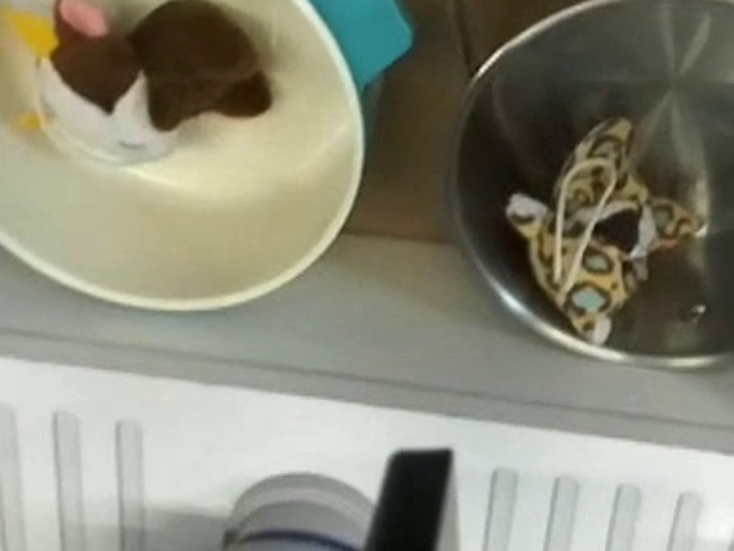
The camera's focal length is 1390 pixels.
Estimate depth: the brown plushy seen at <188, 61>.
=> 40.9 centimetres.
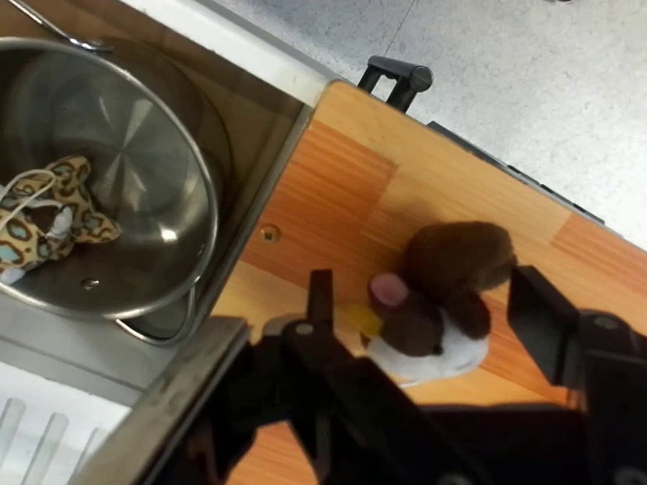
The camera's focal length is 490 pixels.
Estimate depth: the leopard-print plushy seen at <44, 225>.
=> 23.7 centimetres.
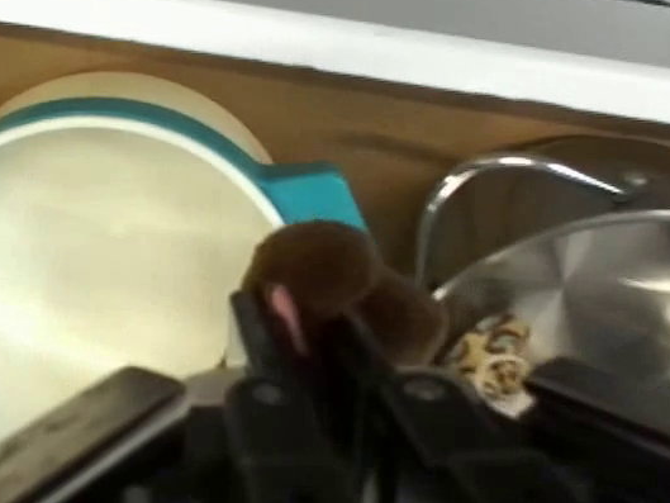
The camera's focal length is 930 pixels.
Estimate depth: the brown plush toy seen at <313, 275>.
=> 16.9 centimetres.
